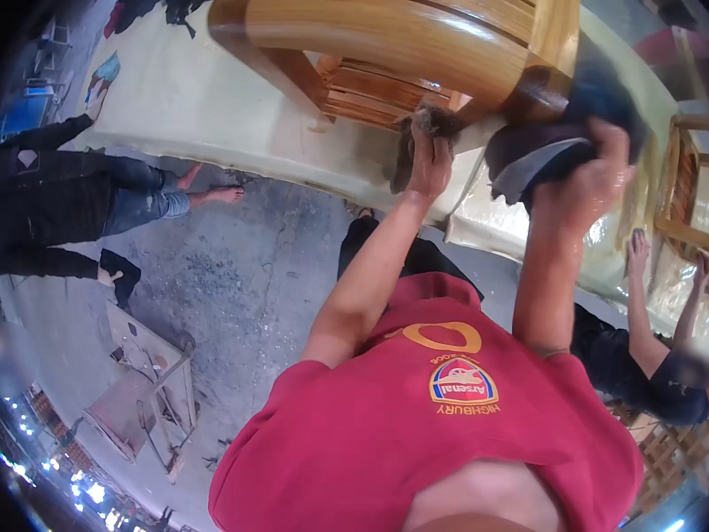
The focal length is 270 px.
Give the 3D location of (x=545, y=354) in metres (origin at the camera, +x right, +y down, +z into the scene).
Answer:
(0.234, 0.110, 0.263)

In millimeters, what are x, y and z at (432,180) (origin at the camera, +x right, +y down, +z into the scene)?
(114, -127, 379)

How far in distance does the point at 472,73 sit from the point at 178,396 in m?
2.592

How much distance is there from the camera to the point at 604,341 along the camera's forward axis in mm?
636

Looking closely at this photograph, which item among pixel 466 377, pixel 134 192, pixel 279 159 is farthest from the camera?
pixel 134 192

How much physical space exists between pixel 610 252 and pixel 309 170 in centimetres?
89.3

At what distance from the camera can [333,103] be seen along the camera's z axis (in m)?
0.426

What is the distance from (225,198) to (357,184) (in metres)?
1.088

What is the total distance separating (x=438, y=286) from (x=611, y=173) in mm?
414

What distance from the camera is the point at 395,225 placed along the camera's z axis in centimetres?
38.3

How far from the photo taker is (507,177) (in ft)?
0.627

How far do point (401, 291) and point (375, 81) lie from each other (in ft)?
1.312

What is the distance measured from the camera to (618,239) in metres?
0.524

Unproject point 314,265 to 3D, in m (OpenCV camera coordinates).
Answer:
(-0.223, -0.001, 1.525)

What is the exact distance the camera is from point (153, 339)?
169.0 cm

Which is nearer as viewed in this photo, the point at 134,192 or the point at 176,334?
the point at 134,192

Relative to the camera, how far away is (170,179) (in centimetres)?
119.2

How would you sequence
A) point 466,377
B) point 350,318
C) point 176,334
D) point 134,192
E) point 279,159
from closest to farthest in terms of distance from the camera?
point 466,377 < point 350,318 < point 279,159 < point 134,192 < point 176,334

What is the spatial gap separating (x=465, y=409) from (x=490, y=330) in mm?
173

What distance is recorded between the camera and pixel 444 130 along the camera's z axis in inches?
13.30

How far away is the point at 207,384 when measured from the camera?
78.64 inches

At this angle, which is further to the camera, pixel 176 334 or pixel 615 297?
pixel 176 334
